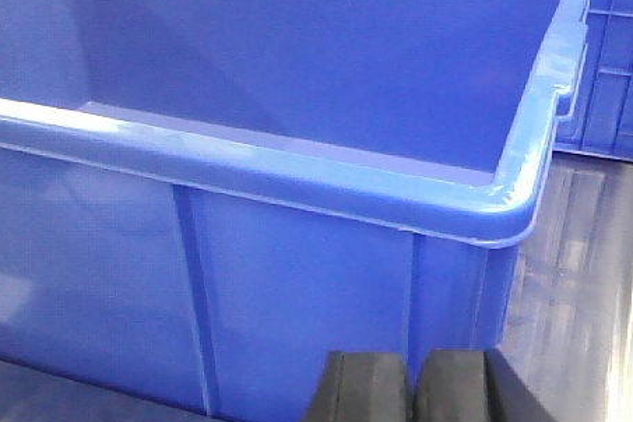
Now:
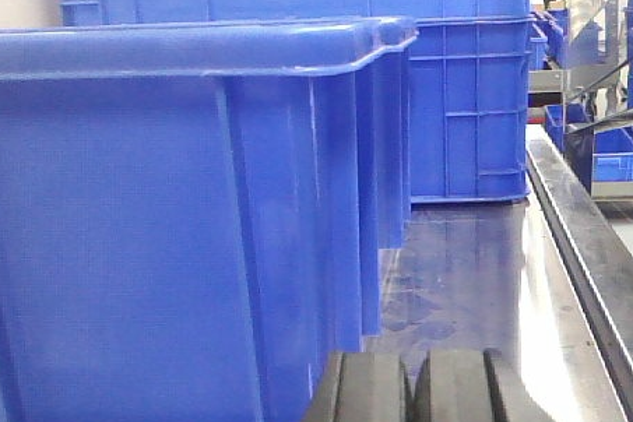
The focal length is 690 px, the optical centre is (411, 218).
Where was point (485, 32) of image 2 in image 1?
out of view
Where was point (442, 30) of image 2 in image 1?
out of view
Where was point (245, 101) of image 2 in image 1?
[429, 245]
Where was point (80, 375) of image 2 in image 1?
[265, 380]
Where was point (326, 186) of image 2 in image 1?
[483, 294]
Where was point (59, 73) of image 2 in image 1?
[281, 199]
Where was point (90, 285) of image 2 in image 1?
[281, 327]
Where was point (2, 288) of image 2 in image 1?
[213, 313]
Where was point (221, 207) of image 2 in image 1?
[394, 301]
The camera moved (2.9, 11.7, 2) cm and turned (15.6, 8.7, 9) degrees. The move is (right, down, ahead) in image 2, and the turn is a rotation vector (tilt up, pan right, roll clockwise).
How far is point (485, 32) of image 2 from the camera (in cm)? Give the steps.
In image 1: out of view, so can't triangulate
Depth ~ 59.2 cm
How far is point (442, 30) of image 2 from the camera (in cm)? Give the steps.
In image 1: out of view, so can't triangulate
Depth ~ 59.3 cm
